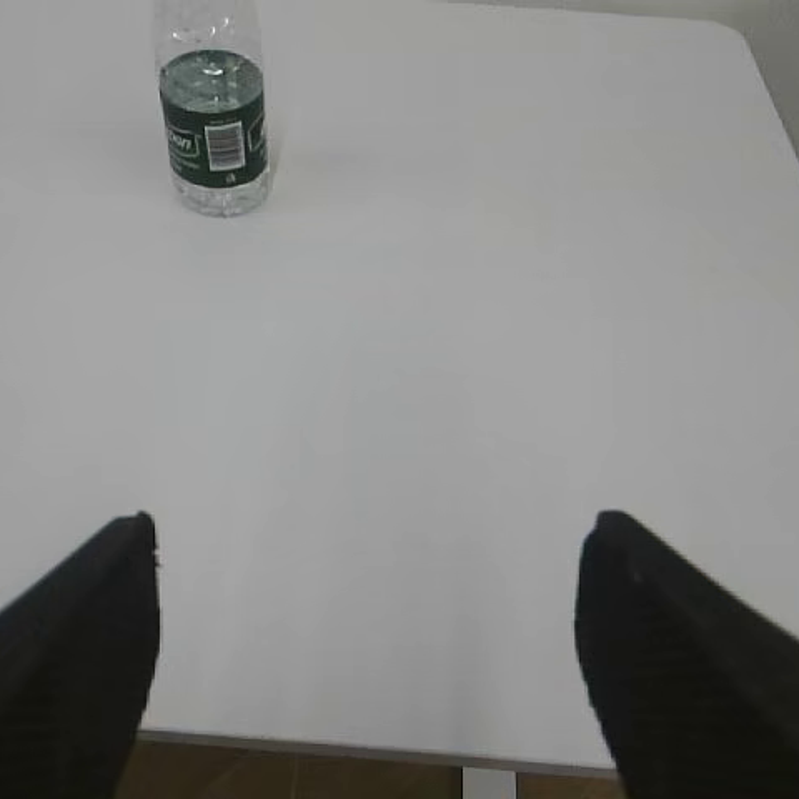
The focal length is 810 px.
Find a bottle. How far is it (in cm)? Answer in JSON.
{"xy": [213, 114], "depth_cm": 41.6}
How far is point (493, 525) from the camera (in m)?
0.36
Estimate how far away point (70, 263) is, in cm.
43.8
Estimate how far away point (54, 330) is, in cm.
40.9
